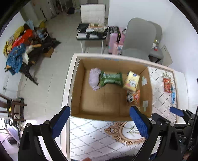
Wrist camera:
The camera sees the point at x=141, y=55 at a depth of 33in.
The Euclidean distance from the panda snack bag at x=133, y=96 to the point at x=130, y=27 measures 29in.
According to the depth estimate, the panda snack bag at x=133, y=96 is 13in from the camera.
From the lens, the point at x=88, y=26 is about 39in away.
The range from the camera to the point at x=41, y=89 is 46in.
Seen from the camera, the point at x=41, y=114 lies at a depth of 40in.
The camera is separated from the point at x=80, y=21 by 72in.
